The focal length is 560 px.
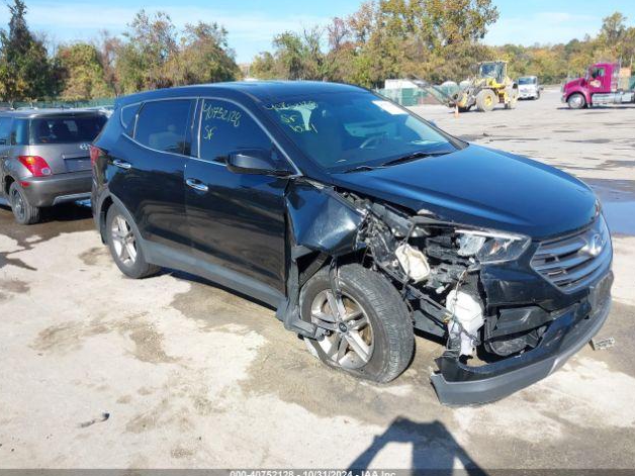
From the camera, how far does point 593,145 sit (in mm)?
14796

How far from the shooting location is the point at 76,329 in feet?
15.7

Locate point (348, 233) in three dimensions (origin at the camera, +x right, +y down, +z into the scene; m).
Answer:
(0.18, -0.02, 3.34)

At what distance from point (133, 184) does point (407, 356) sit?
10.2 feet

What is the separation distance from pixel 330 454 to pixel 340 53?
61156mm

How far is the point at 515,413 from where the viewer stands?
327 centimetres

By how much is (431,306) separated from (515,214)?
73 cm

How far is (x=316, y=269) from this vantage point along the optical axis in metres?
3.72

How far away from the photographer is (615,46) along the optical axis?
79886mm

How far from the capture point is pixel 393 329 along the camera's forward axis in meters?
3.31

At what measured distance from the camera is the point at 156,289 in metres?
5.63

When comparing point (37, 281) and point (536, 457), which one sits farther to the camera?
point (37, 281)

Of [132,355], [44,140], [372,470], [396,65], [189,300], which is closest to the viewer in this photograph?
[372,470]

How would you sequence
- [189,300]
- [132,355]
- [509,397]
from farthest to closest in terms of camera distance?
[189,300], [132,355], [509,397]

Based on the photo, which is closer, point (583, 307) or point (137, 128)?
point (583, 307)

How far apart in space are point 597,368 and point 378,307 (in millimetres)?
1615

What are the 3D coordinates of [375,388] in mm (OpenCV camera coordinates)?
(375, 971, 3601)

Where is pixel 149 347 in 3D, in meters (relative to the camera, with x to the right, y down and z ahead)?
(-1.32, 0.86, 4.39)

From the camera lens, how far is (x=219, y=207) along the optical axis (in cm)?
427

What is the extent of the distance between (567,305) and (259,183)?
2.13 meters

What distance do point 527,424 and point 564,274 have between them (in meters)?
0.88

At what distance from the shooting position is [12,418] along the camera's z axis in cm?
353

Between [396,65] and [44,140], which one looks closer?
[44,140]
